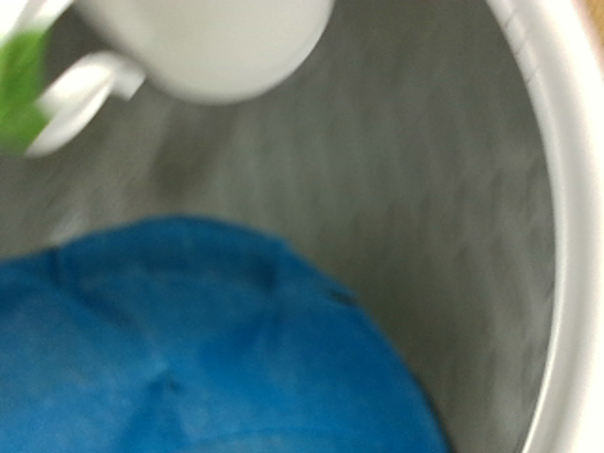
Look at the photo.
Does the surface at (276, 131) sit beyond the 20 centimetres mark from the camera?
No.
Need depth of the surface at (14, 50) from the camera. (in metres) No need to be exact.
0.10 metres.
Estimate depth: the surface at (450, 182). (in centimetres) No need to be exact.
16 centimetres.
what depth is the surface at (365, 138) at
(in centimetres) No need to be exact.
16 centimetres.
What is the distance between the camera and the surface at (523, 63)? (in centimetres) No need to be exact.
17 centimetres.
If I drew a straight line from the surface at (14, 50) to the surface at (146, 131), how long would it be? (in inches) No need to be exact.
3 inches.
